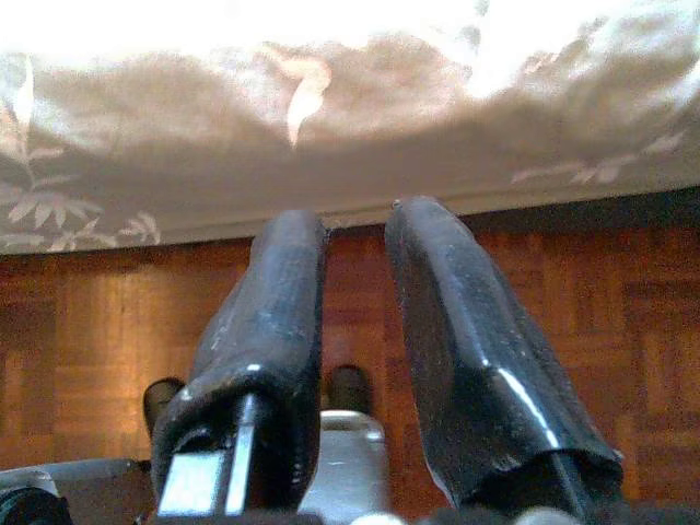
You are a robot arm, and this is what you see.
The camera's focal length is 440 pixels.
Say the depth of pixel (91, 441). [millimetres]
660 mm.
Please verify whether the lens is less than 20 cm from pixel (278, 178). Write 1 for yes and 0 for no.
0
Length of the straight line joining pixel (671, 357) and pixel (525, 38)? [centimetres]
67.3 cm.
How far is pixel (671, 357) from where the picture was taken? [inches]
28.5 in.
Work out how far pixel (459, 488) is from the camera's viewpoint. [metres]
0.065 m.
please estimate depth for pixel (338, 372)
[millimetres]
664 mm.
